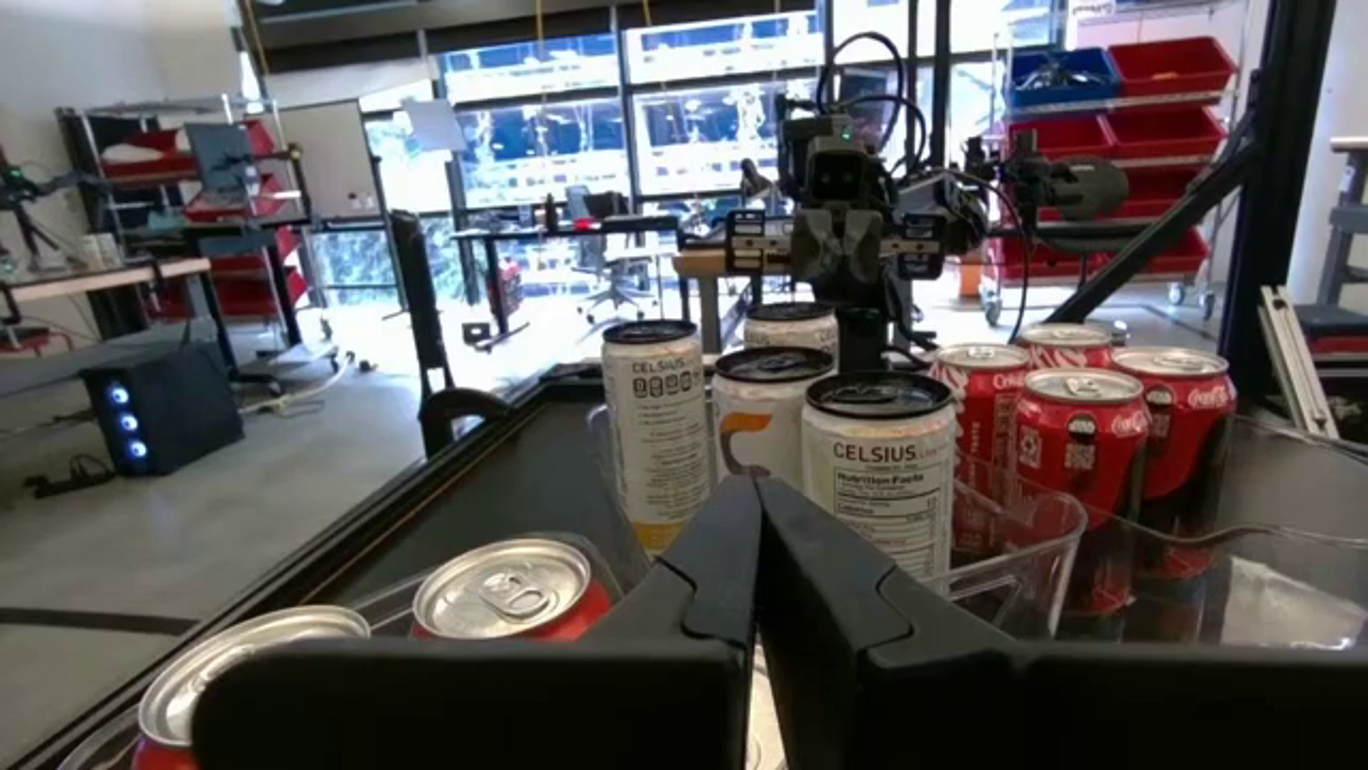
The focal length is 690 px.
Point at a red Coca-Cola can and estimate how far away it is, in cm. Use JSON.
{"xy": [516, 589], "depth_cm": 24.3}
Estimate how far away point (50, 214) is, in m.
3.342
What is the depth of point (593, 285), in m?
4.147
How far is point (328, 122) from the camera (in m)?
3.539
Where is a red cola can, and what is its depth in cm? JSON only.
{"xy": [1080, 420], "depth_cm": 35.3}
